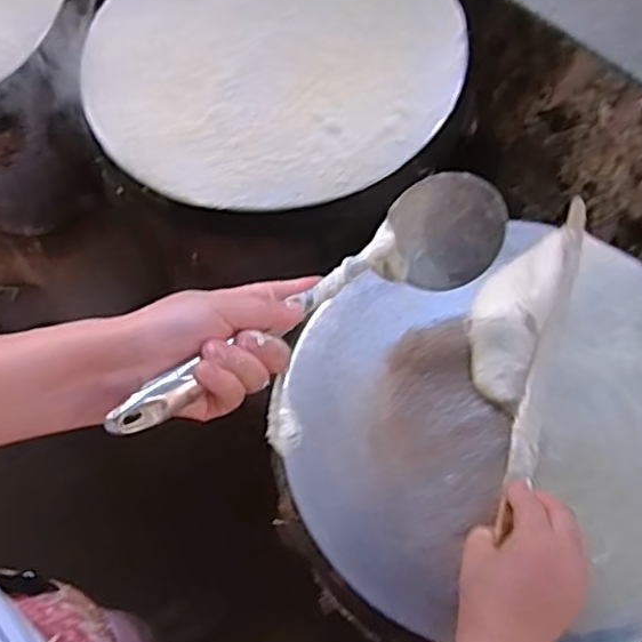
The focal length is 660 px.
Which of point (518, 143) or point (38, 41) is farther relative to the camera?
point (518, 143)

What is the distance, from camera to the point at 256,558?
1.241 metres

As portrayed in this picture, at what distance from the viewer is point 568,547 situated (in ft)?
1.382

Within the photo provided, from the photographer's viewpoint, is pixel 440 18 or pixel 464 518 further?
pixel 440 18

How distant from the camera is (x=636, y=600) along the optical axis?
47.7 centimetres

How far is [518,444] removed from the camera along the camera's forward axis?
50.3cm

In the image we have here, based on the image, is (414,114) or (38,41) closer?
(414,114)

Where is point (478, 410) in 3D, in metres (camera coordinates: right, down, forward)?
(0.128, 0.074, 0.536)

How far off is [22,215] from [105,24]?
27.7 cm

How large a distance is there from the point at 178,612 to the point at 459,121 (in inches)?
38.87

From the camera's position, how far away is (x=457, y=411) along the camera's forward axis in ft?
1.767

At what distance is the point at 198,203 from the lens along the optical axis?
0.604 metres

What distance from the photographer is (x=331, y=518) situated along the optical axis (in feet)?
1.691

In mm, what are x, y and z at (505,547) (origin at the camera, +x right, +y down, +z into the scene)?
(122, 150, 426)

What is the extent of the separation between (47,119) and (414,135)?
0.395 meters

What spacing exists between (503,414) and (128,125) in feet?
1.411

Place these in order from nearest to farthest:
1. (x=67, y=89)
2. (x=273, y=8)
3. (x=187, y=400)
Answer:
(x=187, y=400)
(x=67, y=89)
(x=273, y=8)

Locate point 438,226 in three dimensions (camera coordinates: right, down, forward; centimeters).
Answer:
(9.2, -7.3, 53.5)

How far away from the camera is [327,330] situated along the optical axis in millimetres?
586

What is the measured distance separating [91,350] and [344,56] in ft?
1.411

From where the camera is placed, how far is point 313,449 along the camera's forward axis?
1.769 feet

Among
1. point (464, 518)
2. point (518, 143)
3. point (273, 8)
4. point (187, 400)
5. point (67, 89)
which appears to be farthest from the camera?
point (518, 143)

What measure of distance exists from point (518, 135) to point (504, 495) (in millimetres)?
553
